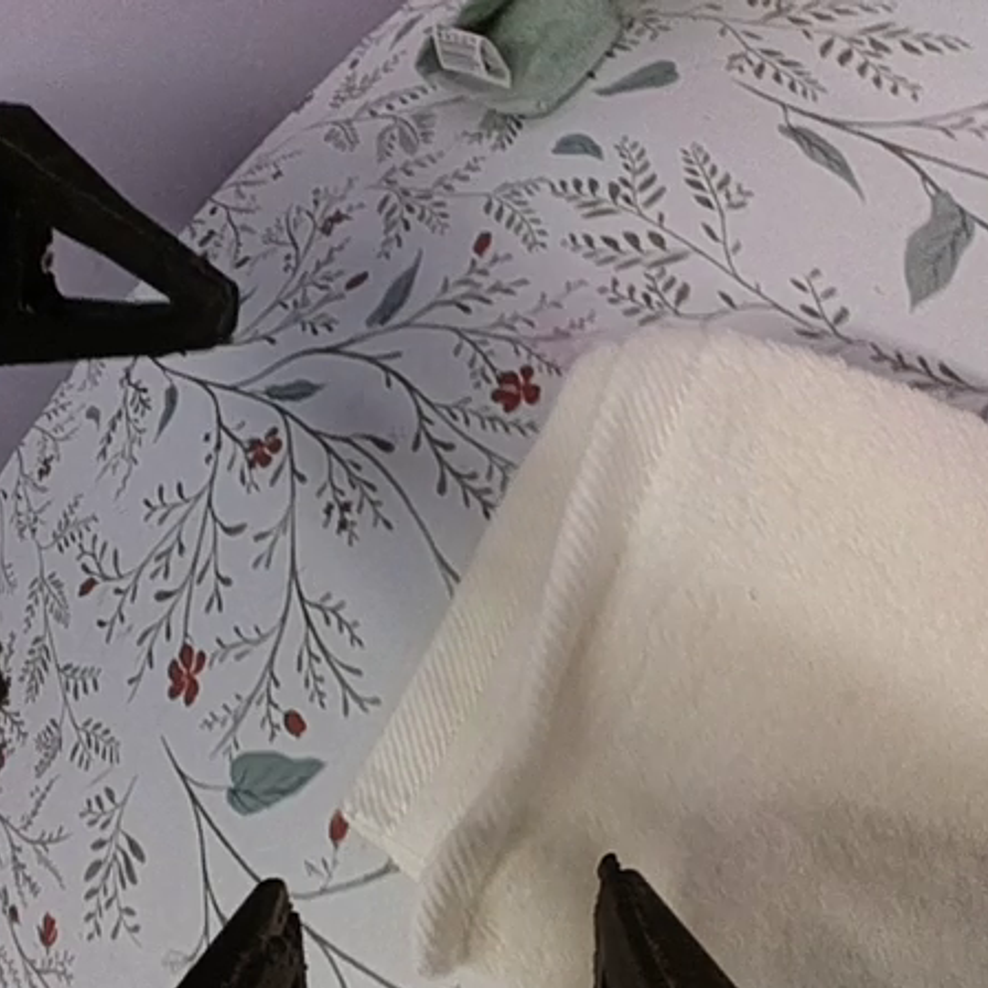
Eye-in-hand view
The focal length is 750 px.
- find the forward offset of the cream terry towel near (x=790, y=638) from the fingertips along the tool axis
[cm]
- 2.4 cm
- Can you see if the cream terry towel near (x=790, y=638) is left of the fingertips? (yes/no)
- no
- up or down, tool frame, gripper line to the green towel near (x=550, y=43), how far
[cm]
- 14.9 cm up
- Along the line the hand is pointing, how far ahead of the fingertips does the green towel near (x=550, y=43) lie? [cm]
- 23.7 cm
- The green towel near (x=550, y=43) sideways from the fingers: how far? [cm]
- 4.2 cm to the right
